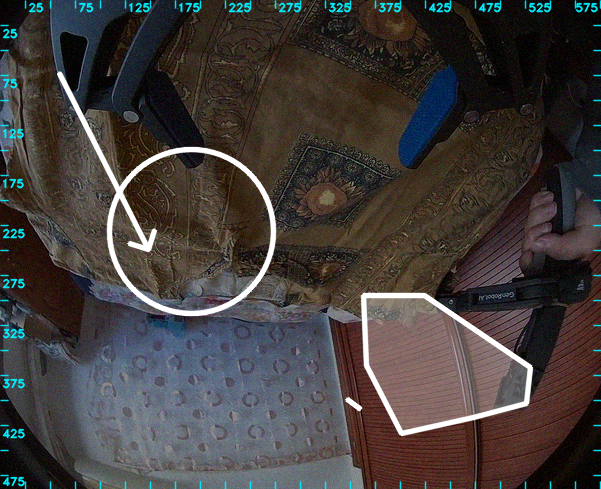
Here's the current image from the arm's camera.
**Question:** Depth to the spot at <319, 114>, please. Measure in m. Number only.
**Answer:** 0.178

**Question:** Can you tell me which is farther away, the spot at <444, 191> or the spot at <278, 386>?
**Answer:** spot at <278, 386>

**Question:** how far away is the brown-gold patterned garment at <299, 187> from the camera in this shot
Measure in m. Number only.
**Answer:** 0.244

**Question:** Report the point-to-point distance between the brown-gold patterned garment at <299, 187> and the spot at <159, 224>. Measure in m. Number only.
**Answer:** 0.175

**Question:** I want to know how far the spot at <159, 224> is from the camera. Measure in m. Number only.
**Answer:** 0.245

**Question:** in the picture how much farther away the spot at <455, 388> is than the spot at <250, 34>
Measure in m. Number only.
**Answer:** 0.477

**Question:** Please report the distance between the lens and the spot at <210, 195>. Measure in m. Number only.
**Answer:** 0.231

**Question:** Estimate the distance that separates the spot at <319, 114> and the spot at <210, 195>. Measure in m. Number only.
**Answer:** 0.136

